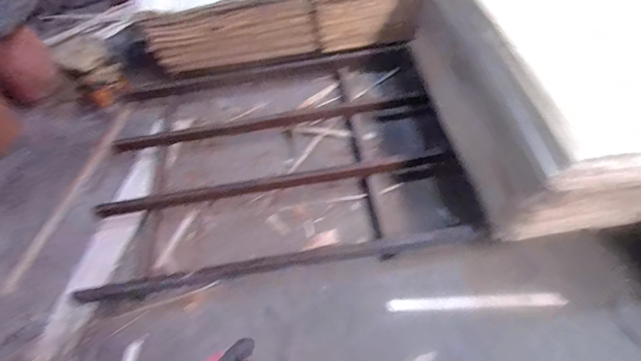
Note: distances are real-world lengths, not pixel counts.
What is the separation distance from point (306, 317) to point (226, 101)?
1.25 metres

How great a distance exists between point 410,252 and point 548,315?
496 mm

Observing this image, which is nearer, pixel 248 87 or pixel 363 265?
pixel 363 265

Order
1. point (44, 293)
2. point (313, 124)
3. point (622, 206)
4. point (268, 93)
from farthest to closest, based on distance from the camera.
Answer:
1. point (268, 93)
2. point (313, 124)
3. point (44, 293)
4. point (622, 206)

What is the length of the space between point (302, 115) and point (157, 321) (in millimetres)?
1129

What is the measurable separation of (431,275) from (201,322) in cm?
85.3

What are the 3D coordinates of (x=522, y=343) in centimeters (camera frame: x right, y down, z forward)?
(67.3, 54.2, 126.8)

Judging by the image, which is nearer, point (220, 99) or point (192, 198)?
point (192, 198)

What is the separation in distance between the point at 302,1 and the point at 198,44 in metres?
0.59

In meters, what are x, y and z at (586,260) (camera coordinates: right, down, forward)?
(1.026, 0.309, 1.470)

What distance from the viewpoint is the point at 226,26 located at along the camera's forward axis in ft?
6.32

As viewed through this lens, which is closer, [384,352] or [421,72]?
[384,352]

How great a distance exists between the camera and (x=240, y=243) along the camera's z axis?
1.56 meters

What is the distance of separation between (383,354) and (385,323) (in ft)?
0.33

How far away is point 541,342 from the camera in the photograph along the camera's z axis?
126.2 centimetres

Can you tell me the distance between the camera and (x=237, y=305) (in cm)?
139.4

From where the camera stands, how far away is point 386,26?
2051mm

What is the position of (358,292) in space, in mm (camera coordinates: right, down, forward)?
(138, 409, 1390)

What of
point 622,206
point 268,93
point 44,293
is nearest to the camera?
point 622,206

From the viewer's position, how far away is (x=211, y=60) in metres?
2.10

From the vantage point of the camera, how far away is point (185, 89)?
2033 mm

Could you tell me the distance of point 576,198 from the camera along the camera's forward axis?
45.47 inches

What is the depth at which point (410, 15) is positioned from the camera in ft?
6.54
